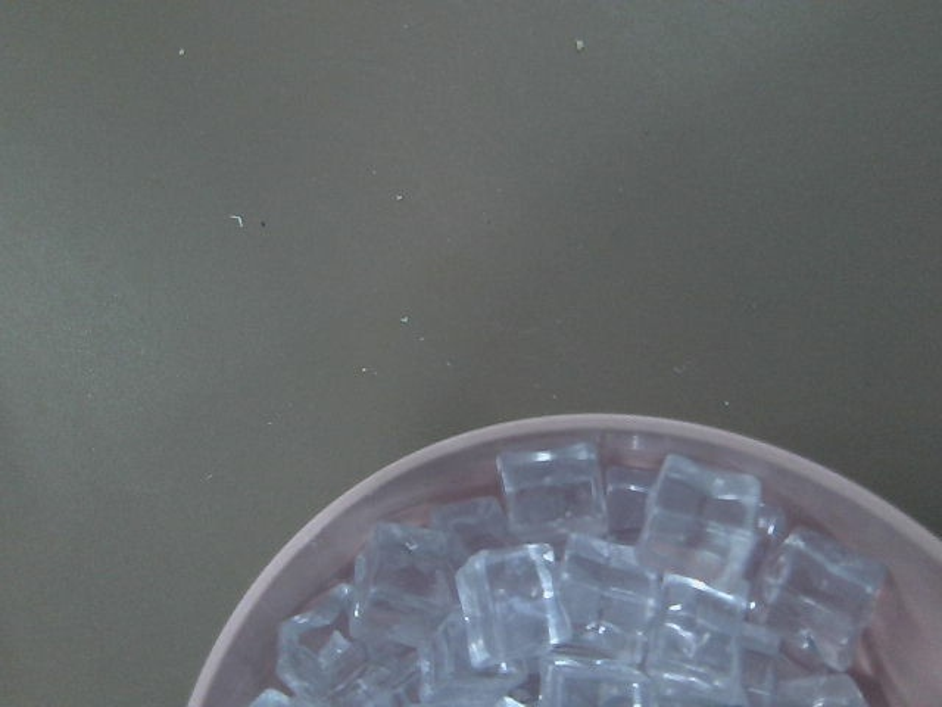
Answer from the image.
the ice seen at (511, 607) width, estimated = 0.9 in
